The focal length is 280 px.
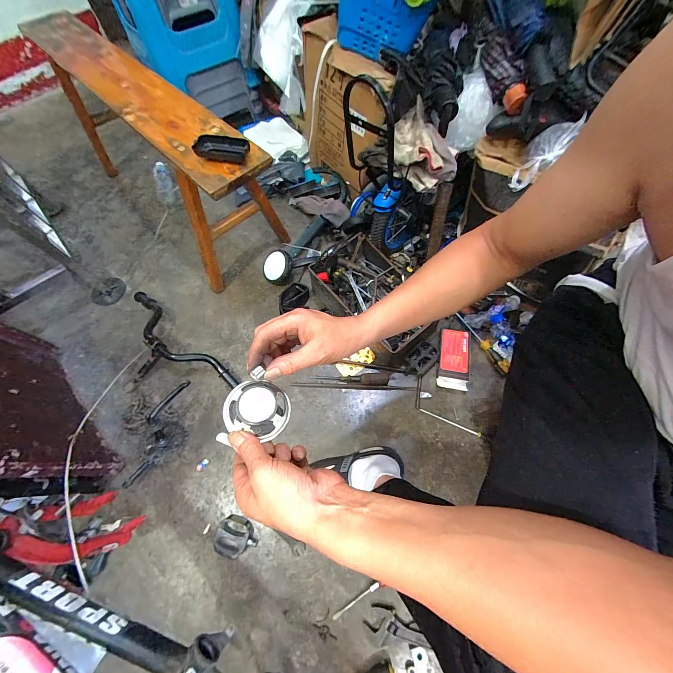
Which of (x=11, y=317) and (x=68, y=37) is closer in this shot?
(x=68, y=37)

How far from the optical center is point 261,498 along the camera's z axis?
10.15 inches

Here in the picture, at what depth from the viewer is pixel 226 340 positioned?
847 millimetres

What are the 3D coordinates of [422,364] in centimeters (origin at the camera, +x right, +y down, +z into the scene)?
(24.0, 7.8, 78.7)

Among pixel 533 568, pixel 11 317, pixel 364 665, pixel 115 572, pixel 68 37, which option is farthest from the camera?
pixel 11 317

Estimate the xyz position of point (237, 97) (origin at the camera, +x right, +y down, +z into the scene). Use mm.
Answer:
(-399, -967, 1144)

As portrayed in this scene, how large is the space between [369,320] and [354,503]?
19.9 cm

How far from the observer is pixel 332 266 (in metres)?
0.850

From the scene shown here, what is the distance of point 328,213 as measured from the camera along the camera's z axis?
0.982m

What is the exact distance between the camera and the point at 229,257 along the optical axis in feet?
3.208

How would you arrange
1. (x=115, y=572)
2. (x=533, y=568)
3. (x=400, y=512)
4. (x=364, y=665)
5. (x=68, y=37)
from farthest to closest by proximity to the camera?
(x=68, y=37) → (x=115, y=572) → (x=364, y=665) → (x=400, y=512) → (x=533, y=568)

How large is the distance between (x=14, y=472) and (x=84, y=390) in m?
0.361

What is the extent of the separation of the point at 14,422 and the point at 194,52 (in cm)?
118.1

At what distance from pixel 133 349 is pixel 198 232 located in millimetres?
404

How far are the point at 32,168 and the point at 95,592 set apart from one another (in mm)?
1519

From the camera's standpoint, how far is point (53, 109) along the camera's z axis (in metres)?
1.231

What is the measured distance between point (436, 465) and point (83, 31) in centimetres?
150.0

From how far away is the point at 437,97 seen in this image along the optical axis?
63.9cm

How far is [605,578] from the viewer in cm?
17.2

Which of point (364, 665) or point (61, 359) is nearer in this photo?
point (364, 665)

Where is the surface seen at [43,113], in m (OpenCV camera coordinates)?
(-1.270, -0.963, 1.226)

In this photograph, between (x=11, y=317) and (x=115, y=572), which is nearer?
(x=115, y=572)

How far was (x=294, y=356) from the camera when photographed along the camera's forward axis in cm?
32.1
